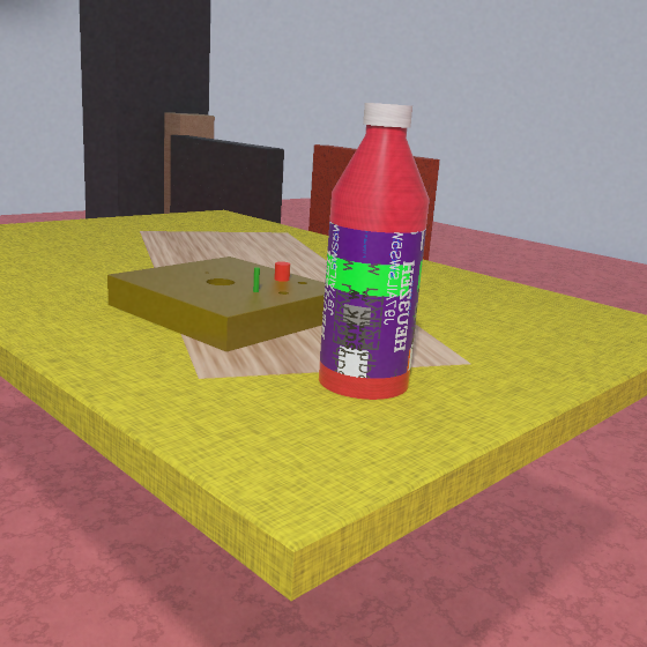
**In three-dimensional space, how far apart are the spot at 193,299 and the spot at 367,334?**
about 17.5 cm

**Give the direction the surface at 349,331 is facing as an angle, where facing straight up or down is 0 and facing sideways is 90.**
about 90 degrees

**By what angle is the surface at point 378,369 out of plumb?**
about 0 degrees

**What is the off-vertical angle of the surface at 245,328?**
about 0 degrees

